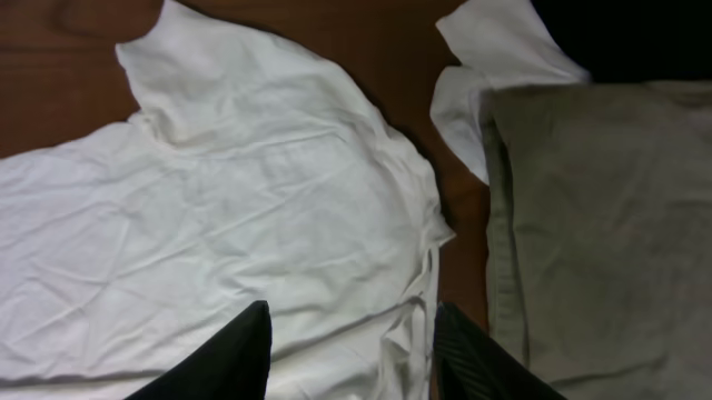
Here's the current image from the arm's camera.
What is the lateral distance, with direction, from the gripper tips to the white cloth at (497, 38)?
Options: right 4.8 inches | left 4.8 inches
right 4.8 inches
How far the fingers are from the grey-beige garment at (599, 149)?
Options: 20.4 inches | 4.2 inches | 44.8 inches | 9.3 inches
9.3 inches
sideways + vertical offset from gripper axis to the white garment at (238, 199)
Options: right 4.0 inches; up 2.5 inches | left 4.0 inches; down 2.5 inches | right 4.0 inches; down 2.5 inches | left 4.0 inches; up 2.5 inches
left 4.0 inches; down 2.5 inches
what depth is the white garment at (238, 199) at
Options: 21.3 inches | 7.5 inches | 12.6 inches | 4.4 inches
12.6 inches
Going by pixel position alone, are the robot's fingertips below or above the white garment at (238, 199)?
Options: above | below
below
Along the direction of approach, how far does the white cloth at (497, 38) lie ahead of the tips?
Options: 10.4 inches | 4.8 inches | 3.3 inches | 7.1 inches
10.4 inches
